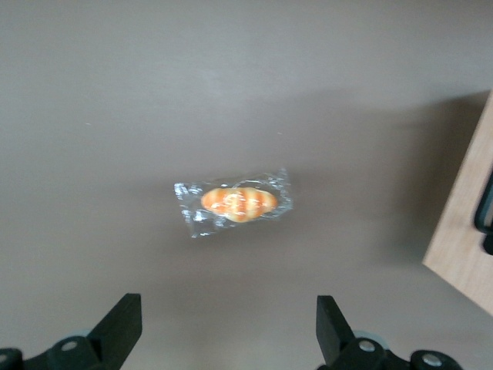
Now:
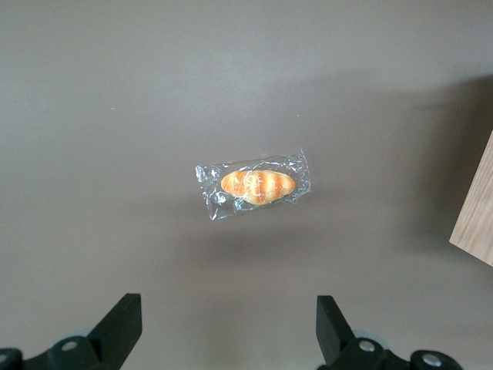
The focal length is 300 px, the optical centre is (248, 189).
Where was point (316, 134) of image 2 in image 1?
[297, 151]
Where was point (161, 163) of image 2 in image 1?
[140, 180]
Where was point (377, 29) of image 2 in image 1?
[359, 48]
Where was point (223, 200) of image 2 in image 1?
[204, 217]
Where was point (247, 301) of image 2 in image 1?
[229, 314]
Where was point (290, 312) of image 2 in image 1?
[271, 324]
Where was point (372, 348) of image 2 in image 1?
on the gripper
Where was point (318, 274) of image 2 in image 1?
[298, 287]
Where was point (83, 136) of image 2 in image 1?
[57, 153]
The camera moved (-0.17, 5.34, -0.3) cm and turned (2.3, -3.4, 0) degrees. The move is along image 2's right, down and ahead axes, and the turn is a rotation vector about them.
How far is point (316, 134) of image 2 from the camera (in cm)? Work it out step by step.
Match in image 1: (297, 151)
Lens distortion: small
Corrected for the turn = (297, 151) rotated by (-2.3, 3.4, 0) degrees = (315, 163)
Parallax in y = 163 - 134 = 29 px
Pixels from centre = 163 - 189 = -26 px
Depth = (focal length · move down - pixels from centre · move ahead) / parallax = (300 · 5.34 - (-26) · (-0.3)) / 29 = (1602 - 7.8) / 29 = 1594.2 / 29 = 55.0 cm
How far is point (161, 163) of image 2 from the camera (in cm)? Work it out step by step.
Match in image 1: (140, 180)
Lens distortion: small
Corrected for the turn = (140, 180) rotated by (-2.3, 3.4, 0) degrees = (160, 192)
Parallax in y = 192 - 163 = 29 px
Pixels from centre = 192 - 189 = 3 px
Depth = (focal length · move down - pixels from centre · move ahead) / parallax = (300 · 5.34 - 3 · (-0.3)) / 29 = (1602 - (-0.9)) / 29 = 1602.9 / 29 = 55.3 cm
